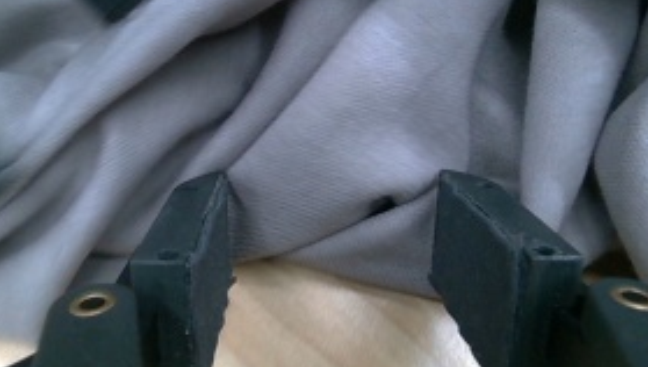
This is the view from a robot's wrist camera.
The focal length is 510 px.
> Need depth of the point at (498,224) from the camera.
approximately 0.076m
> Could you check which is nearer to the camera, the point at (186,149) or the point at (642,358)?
the point at (642,358)
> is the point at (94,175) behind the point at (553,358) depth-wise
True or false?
true
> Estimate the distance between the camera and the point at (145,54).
approximately 0.091m
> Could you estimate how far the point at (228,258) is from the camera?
approximately 0.089m
